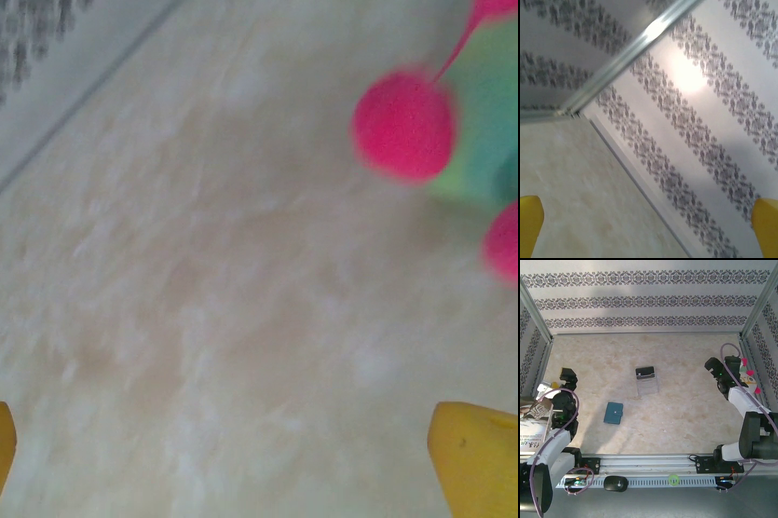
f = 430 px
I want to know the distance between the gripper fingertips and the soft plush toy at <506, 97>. 14.7 centimetres
